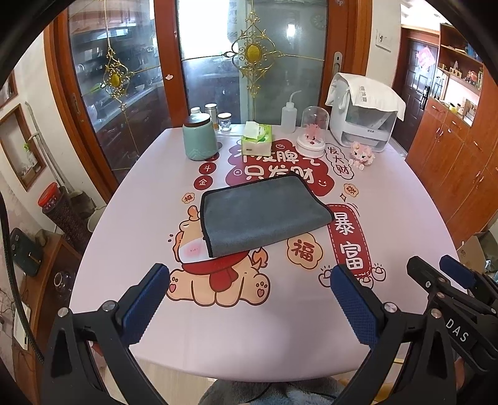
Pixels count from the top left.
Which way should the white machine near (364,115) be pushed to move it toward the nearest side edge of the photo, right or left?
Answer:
right
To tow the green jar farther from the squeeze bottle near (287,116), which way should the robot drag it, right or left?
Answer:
left
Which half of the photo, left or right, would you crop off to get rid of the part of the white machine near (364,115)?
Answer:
right
